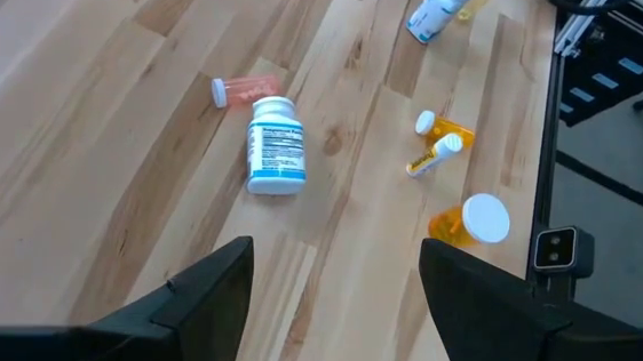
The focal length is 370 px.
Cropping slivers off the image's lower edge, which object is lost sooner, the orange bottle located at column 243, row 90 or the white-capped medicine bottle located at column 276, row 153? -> the white-capped medicine bottle
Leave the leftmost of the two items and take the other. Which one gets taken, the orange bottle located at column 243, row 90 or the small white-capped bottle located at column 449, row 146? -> the small white-capped bottle
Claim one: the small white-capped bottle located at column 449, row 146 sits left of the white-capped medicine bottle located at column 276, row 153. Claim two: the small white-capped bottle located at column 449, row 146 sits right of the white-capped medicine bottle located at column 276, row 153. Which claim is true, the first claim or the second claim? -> the second claim
